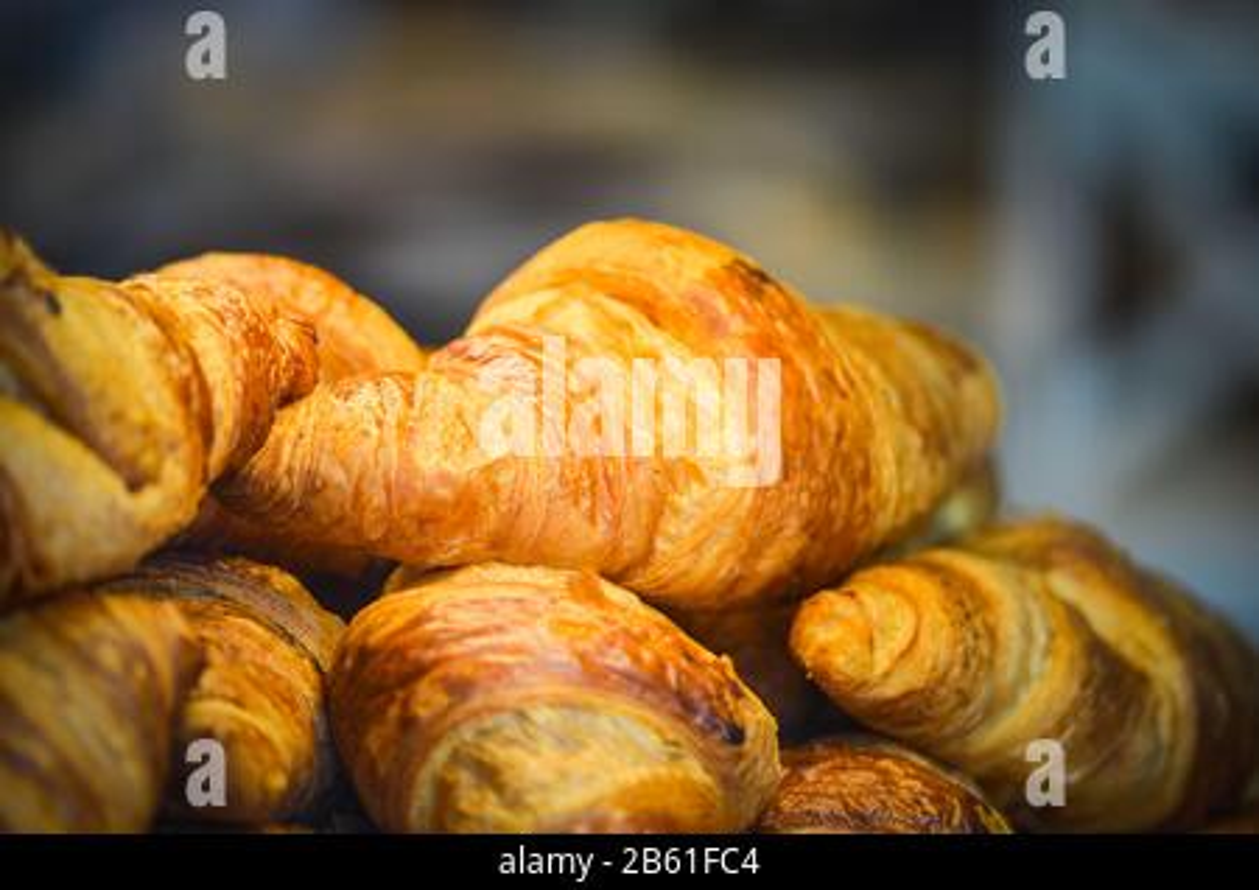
camera depth of the golden brown croissant at (608, 463) = 40.3cm
point (46, 759) camera range = 34.5cm
depth at point (1022, 681) = 44.3cm
the golden brown croissant at (608, 463) to point (46, 759) straight line = 11.2cm
point (779, 124) z-depth = 41.2cm
est. distance point (219, 544) to point (1022, 681) = 15.7cm
